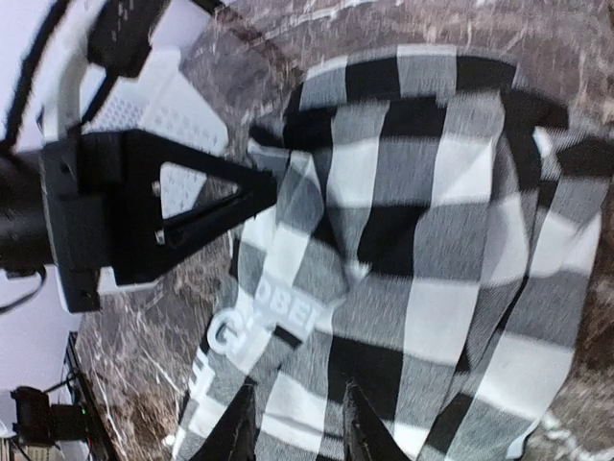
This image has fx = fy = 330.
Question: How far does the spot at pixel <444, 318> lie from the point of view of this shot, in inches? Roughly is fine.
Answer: 6

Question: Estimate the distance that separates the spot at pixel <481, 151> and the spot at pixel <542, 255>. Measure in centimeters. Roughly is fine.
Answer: 6

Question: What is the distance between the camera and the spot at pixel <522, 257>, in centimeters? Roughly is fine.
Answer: 13

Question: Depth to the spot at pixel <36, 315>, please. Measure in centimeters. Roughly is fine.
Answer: 49

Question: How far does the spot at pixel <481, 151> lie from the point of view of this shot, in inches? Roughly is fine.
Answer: 6

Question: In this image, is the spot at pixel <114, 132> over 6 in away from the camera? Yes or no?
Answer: no

